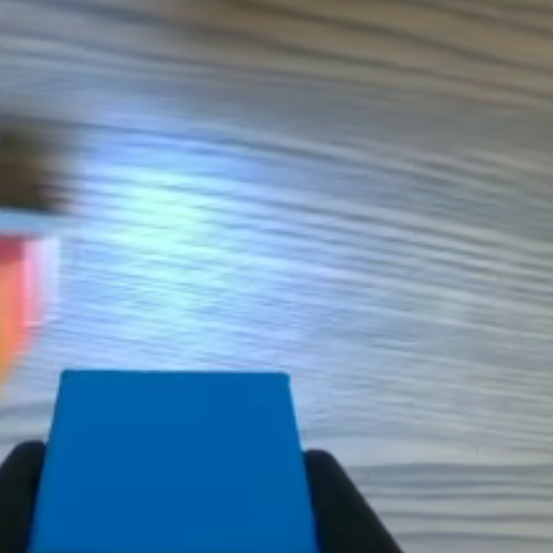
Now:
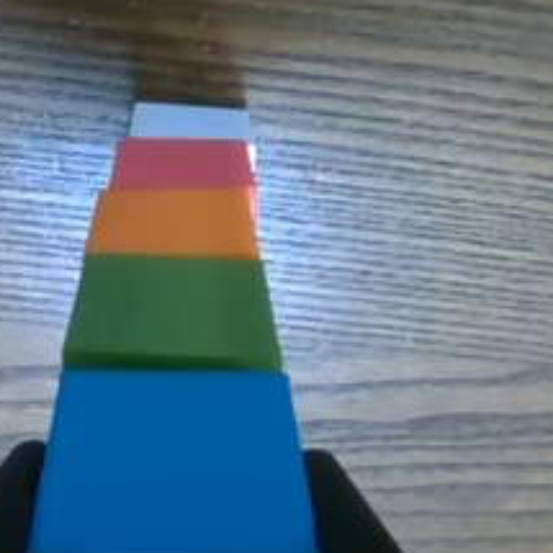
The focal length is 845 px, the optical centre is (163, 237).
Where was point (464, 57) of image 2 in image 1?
[217, 183]
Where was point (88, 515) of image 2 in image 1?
on the gripper
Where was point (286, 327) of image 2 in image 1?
hidden
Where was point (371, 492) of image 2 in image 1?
hidden
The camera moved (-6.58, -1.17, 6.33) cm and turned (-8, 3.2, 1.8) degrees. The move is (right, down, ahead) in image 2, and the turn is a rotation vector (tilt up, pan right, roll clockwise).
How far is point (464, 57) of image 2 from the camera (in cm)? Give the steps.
In image 1: (217, 183)
Lens distortion: small
With the camera's turn undone = (217, 183) rotated by (8, -3.2, -1.8) degrees = (167, 62)
Disparity in x = 167 - 464 = -297 px
Pixels from centre = 167 - 163 = 4 px
Depth = (focal length × move right - pixels from centre × move ahead) / disparity = (845 × (-6.58) - 4 × 6.33) / (-297) = (-5560.1 - 25.32) / (-297) = -5585.42 / (-297) = 18.8 cm
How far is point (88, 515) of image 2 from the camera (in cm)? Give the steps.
In image 1: it moves with the camera, so can't triangulate
Estimated depth ≈ 7.8 cm
